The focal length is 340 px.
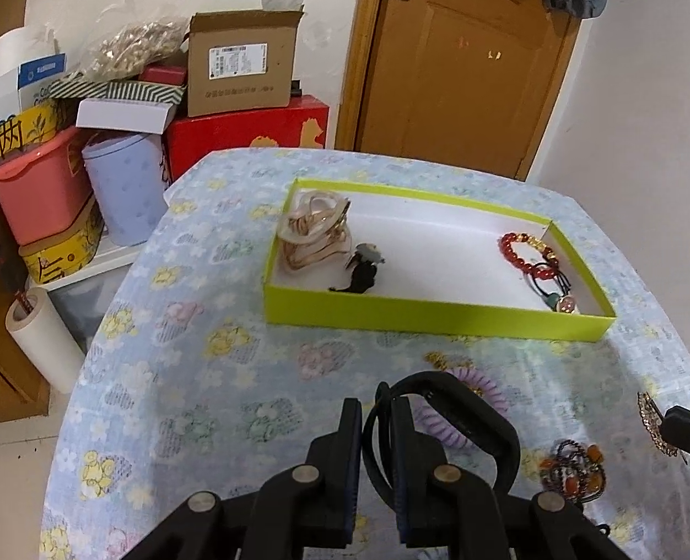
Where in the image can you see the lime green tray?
(435, 319)

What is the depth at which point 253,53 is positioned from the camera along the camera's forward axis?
2.030 feet

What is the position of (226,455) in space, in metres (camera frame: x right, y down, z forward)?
(-0.062, 0.087, 0.149)

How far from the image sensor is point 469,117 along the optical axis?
41.57 inches

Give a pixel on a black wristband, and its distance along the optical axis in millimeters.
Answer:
[468, 415], 116 millimeters

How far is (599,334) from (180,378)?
0.319 meters

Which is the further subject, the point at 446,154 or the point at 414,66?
the point at 446,154

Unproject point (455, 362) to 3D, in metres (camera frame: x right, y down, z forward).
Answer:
(0.072, 0.053, 0.208)

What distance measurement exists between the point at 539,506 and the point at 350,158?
0.446 metres

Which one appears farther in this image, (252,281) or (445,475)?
(252,281)

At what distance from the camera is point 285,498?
0.214ft

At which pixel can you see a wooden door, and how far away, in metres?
(462, 52), 0.866 metres

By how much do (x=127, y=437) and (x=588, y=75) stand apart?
1.693 metres

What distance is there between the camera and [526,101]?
106.6cm

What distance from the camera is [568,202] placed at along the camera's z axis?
472 millimetres

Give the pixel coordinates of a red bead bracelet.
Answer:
[526,255]

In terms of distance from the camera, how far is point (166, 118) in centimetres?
55.4

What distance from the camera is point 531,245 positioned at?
1.094ft

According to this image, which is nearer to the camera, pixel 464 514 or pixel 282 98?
pixel 464 514

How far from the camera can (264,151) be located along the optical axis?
444 millimetres

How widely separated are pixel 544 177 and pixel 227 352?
160.6 cm
